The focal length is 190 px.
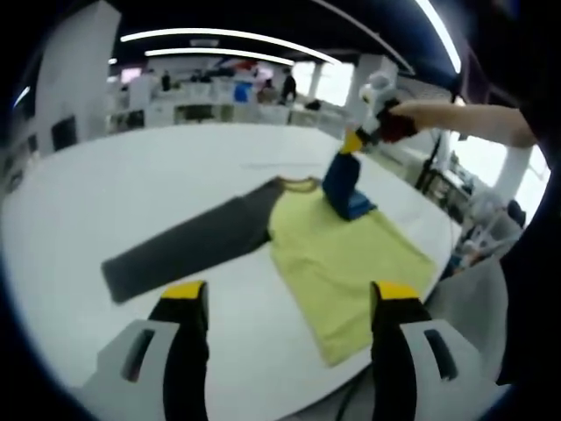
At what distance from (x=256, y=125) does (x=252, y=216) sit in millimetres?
844

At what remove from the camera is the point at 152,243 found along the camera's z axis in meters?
0.26

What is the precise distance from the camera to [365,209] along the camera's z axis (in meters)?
0.47

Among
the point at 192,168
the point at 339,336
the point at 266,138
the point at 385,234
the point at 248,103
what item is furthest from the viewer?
the point at 248,103

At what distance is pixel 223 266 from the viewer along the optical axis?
0.27 m

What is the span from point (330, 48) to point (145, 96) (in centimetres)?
487.3

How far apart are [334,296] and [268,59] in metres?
6.82

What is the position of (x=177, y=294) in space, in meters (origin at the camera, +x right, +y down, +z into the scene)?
(-0.060, 0.049, 0.080)

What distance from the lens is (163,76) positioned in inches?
149.80

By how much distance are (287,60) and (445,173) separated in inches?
255.57

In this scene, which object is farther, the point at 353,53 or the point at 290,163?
the point at 353,53

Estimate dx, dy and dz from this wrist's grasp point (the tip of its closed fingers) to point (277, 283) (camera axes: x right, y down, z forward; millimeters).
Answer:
(-13, 68, 140)

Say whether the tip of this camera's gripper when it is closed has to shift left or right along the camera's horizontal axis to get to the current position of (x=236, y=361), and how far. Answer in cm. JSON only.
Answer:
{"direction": "left", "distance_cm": 5.8}

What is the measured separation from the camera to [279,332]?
20.0 centimetres

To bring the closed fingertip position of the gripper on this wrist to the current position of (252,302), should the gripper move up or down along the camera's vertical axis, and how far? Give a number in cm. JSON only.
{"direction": "down", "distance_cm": 8.4}

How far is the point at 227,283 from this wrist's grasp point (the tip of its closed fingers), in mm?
160

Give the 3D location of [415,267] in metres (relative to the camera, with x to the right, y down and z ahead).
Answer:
(0.289, 0.143, 0.335)

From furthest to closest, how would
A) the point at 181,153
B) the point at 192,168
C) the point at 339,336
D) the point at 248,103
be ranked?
the point at 248,103 > the point at 181,153 > the point at 192,168 > the point at 339,336

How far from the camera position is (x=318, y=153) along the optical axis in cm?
82.5

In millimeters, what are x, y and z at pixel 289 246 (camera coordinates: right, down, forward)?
(3, 72, 322)

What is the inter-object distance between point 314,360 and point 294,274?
0.14 m

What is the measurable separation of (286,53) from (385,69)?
3.44 metres

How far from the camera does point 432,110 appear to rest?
9.58 inches

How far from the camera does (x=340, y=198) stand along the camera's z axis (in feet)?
1.34

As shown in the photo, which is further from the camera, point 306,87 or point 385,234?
point 306,87

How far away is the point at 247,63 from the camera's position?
4.70 m

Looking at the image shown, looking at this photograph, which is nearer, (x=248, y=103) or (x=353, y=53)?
(x=248, y=103)
